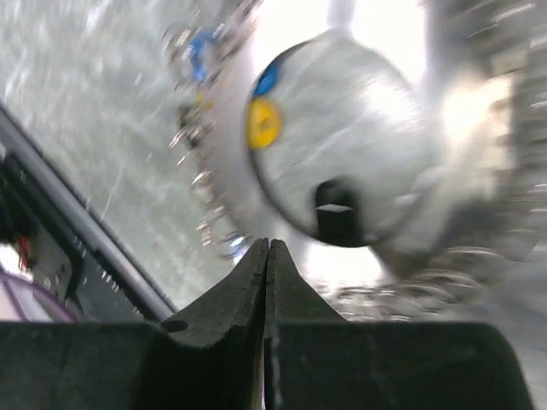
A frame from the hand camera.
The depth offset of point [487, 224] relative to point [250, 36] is -31 millimeters.
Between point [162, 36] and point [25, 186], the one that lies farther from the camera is point [25, 186].
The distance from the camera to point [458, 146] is 143 millimeters.
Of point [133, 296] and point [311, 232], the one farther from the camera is point [133, 296].
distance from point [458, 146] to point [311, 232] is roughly 76 millimeters
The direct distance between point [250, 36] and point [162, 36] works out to 56 millimeters.
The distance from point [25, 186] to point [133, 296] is 140 millimeters.
